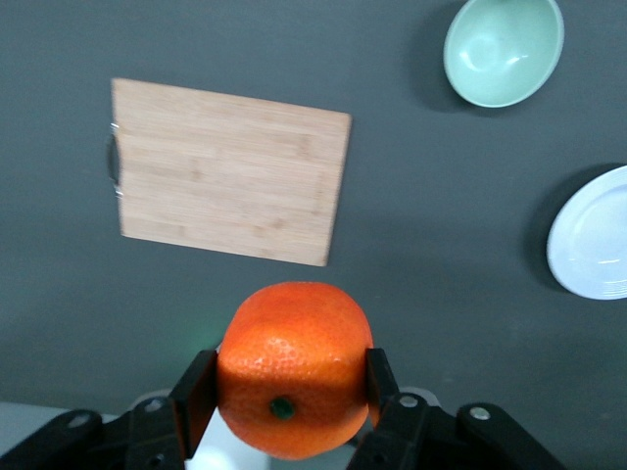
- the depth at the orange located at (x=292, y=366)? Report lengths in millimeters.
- 132 mm
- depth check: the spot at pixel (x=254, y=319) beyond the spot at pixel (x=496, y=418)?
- yes
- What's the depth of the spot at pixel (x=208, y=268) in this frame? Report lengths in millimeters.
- 637 mm
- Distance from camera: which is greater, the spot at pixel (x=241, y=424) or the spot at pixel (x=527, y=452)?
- the spot at pixel (x=241, y=424)
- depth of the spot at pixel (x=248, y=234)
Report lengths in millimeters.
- 600 mm
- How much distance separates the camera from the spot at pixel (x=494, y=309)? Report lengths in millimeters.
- 647 mm
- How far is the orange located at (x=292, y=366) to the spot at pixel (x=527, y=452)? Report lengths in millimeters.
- 73 mm
